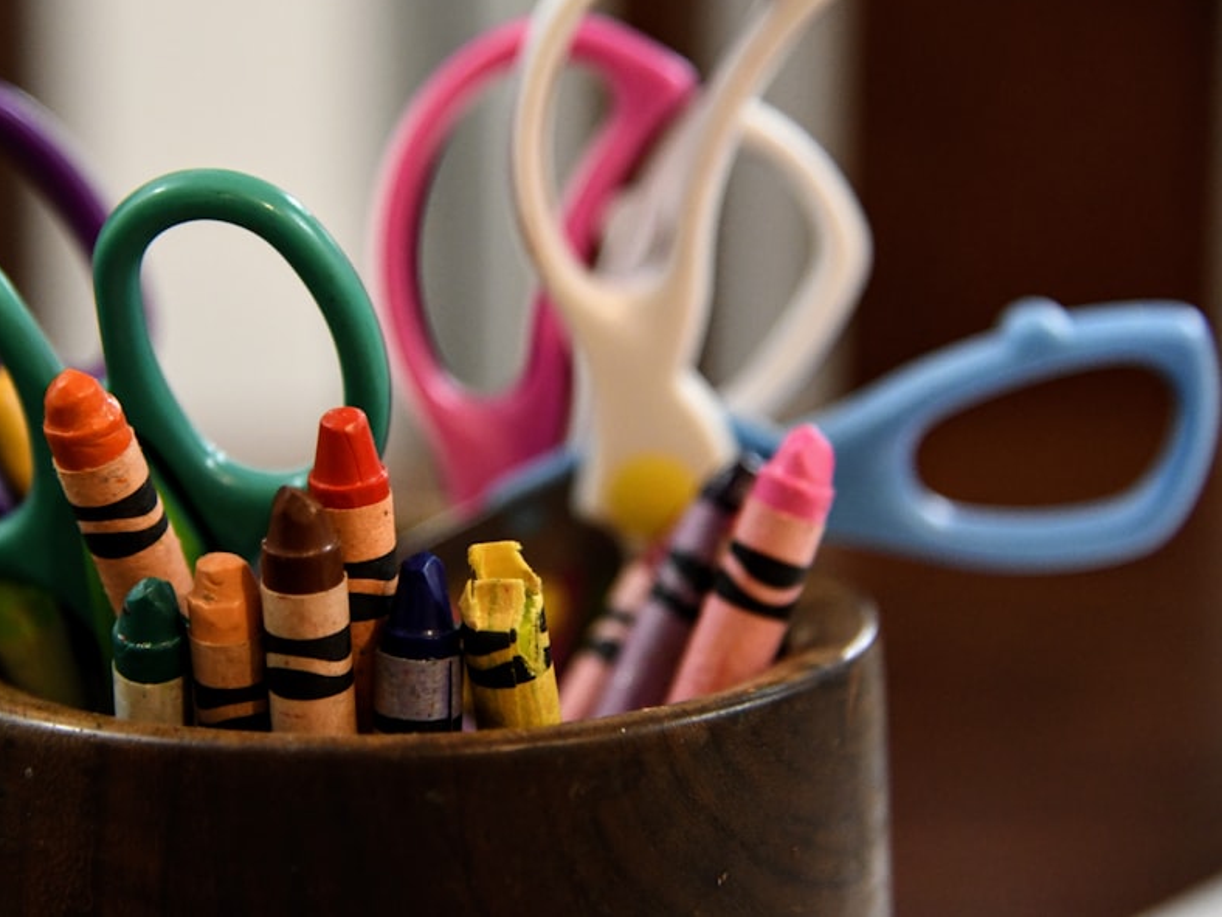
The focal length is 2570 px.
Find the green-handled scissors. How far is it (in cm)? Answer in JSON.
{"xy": [36, 365], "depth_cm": 27.9}
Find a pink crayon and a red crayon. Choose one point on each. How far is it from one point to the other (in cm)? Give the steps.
Pink crayon: at (760, 568), depth ≈ 28.0 cm
Red crayon: at (360, 531), depth ≈ 26.1 cm
Offset across the image ≈ 4.3 cm
Depth offset = 28.0 - 26.1 = 1.9 cm
Straight-line distance = √(offset across the image² + depth offset²) = √(4.3² + 1.9²) = 4.7 cm
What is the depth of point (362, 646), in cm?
26.3
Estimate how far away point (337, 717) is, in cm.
25.6
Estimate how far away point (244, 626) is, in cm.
25.7
